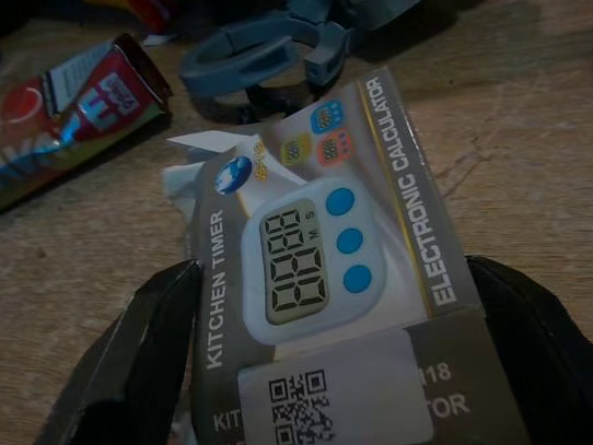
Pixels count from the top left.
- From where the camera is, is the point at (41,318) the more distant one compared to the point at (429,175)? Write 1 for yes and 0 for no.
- 1
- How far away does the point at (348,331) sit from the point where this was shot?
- 3.6 inches
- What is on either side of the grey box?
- Black gripper fingers
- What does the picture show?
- A boxed kitchen timer sits between black gripper fingers over a wooden surface, with a colourful wrapper and a blue-grey ring-shaped part behind it.
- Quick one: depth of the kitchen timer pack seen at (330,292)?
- 3.8 inches
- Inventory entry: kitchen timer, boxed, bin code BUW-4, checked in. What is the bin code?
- The bin code is BUW-4.
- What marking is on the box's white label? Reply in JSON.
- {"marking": "QR code"}
